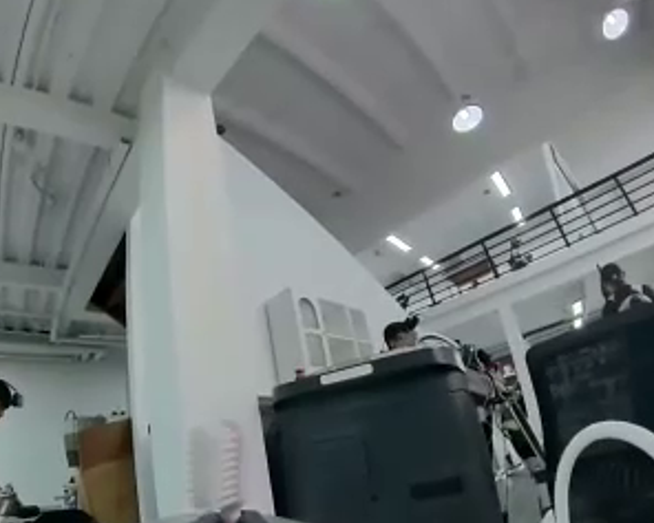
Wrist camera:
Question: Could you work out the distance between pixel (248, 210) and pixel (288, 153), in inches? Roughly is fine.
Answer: 139

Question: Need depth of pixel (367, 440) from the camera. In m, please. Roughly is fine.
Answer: 0.75

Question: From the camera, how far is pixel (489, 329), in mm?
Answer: 5681

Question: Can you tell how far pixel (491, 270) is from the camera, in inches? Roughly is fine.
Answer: 236

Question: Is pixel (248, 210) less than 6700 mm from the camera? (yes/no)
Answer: Yes

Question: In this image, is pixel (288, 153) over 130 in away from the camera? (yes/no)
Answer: Yes

